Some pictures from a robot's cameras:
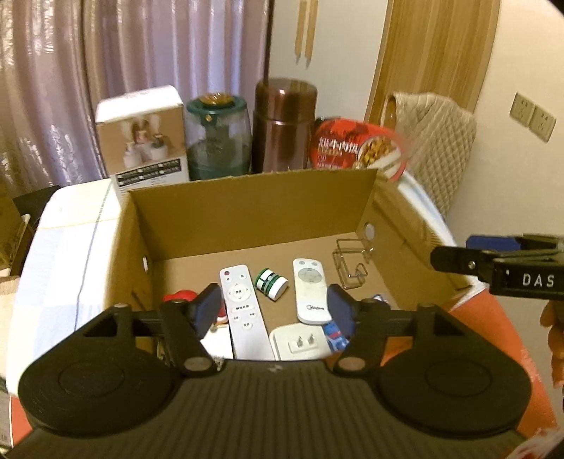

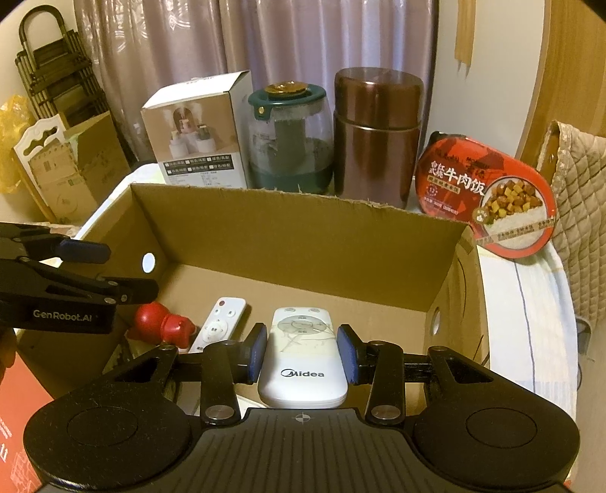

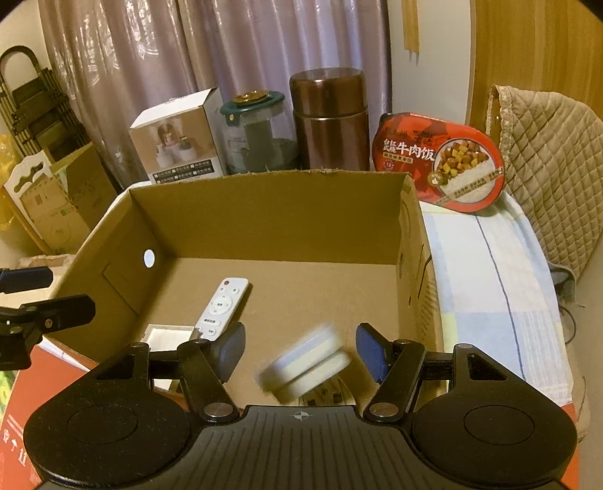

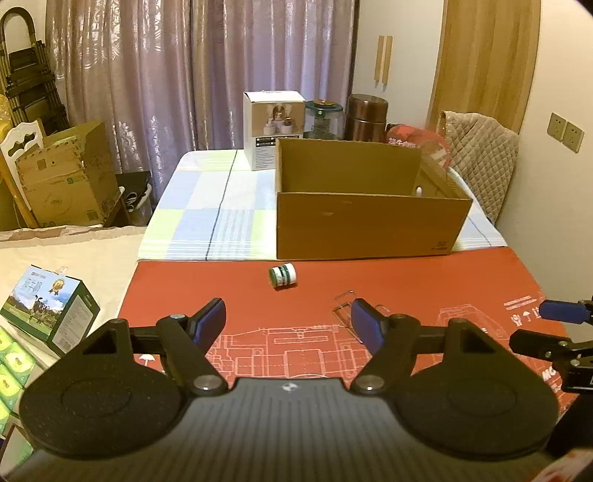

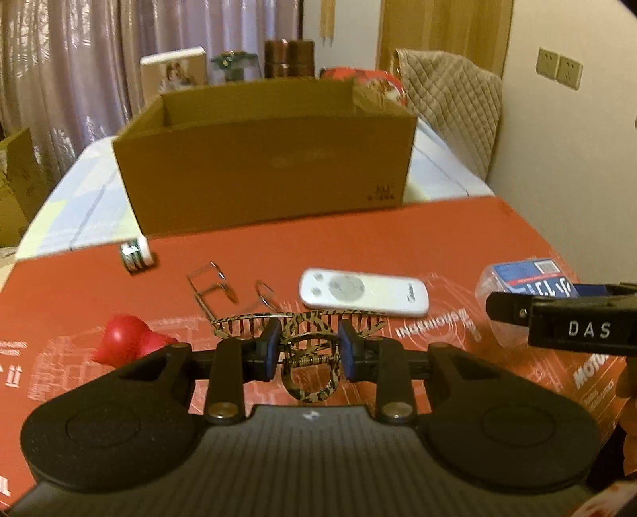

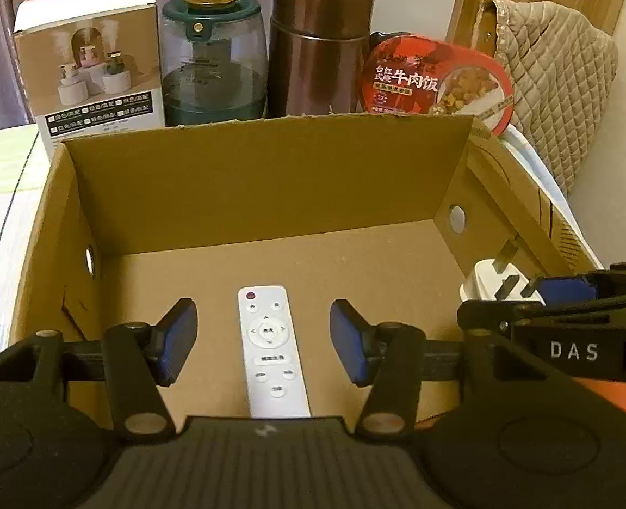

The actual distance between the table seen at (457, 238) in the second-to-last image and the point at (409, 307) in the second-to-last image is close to 15 cm.
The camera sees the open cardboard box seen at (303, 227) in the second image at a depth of 24 cm.
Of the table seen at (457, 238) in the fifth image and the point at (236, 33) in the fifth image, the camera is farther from the point at (236, 33) in the fifth image.
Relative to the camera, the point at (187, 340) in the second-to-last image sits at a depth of 23 cm.
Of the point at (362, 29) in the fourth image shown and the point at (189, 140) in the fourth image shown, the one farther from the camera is the point at (189, 140) in the fourth image shown.
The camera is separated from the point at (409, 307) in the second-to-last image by 24 cm.
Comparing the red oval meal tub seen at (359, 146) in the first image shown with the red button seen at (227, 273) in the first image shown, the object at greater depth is the red oval meal tub.
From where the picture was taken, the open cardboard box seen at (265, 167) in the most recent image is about 30 cm away.
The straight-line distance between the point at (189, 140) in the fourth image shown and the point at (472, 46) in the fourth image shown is 151 cm.
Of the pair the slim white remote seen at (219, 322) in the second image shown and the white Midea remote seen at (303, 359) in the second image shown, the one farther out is the slim white remote.
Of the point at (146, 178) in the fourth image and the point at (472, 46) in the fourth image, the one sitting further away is the point at (146, 178) in the fourth image.
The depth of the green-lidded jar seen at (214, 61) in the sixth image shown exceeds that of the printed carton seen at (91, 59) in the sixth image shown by 7 cm.
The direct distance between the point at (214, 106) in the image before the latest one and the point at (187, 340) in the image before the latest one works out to 37 cm.
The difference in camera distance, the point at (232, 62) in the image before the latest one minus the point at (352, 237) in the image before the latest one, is 15 cm.
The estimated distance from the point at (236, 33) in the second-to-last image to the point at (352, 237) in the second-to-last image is 132 cm.
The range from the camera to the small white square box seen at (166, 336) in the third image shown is 30 cm.
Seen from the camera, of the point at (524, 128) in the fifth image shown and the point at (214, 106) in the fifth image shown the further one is the point at (524, 128) in the fifth image shown.
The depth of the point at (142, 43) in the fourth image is 107 cm.
